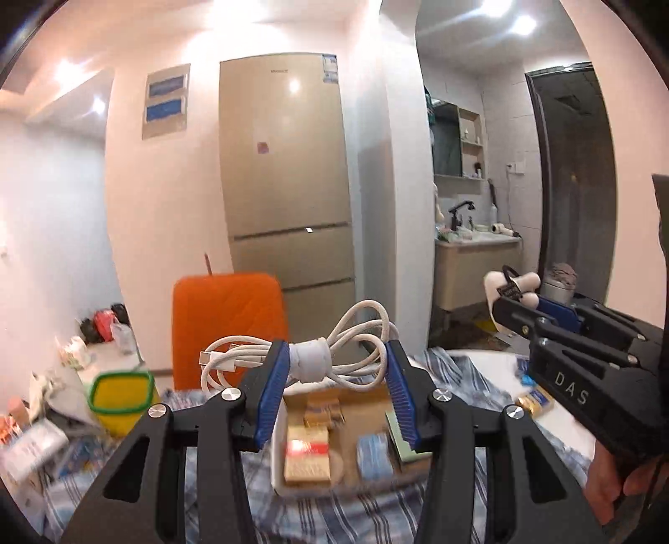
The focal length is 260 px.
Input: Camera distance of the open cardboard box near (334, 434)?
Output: ~34.8 centimetres
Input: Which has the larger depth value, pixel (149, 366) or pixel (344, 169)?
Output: pixel (149, 366)
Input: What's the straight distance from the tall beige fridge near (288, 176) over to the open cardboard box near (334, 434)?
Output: ~90.6 centimetres
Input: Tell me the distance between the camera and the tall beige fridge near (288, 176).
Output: ~95.4 centimetres
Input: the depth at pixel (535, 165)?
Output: ~132.4 centimetres
